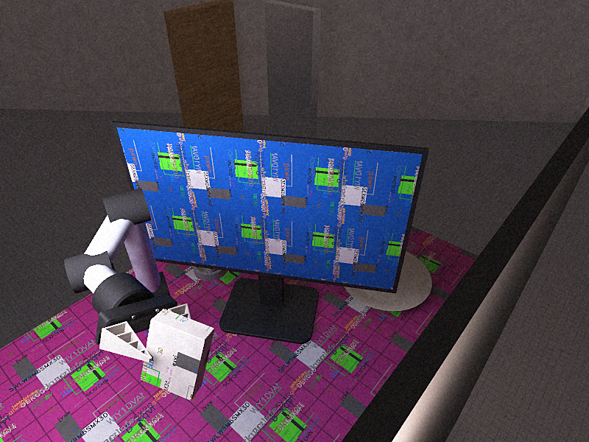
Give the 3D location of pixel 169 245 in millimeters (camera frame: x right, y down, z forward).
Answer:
(-280, 55, 931)

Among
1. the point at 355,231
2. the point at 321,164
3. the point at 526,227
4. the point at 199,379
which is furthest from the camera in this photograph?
the point at 355,231

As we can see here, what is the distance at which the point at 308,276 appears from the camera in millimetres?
912

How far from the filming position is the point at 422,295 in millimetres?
1026

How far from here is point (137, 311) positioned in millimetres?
536

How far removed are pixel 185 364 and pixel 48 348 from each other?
62.0 centimetres

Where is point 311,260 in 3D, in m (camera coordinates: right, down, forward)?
(0.035, 0.084, 0.880)

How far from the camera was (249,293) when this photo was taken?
3.418 feet

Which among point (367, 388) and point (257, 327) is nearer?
point (367, 388)

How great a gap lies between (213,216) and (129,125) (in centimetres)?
23.5

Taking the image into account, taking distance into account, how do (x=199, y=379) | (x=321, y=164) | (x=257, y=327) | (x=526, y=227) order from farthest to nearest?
(x=257, y=327) > (x=321, y=164) > (x=199, y=379) > (x=526, y=227)

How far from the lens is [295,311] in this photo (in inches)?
39.30

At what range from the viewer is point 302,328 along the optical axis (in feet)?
3.148

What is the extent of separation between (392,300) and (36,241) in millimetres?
2234

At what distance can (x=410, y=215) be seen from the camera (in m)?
0.765

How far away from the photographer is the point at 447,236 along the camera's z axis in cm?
245.6

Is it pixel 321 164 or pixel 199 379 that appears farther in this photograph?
pixel 321 164

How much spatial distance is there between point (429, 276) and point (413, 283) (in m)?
0.045

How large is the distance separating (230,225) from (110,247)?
0.276m

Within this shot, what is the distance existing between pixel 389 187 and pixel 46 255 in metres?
2.240

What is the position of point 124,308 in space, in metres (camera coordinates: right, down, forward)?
(-0.220, 0.113, 0.535)

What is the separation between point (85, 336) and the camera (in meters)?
0.953
